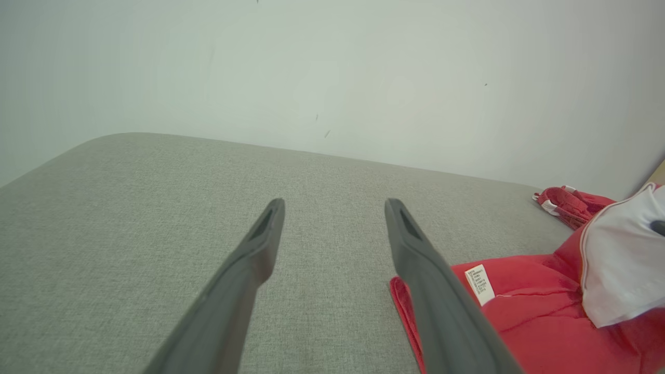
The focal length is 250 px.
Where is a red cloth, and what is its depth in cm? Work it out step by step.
Position in the image: (571, 204)
Endpoints: (566, 224), (577, 190)
Apparent span = √((577 − 566)² + (224 − 190)²) = 36 px
True span ≈ 6.6 cm
Depth = focal length × true span ÷ apparent span = 250 × 6.6 ÷ 36 = 45.8 cm
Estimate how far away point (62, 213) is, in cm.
23.1
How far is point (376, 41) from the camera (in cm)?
51.7
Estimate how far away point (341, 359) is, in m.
0.185
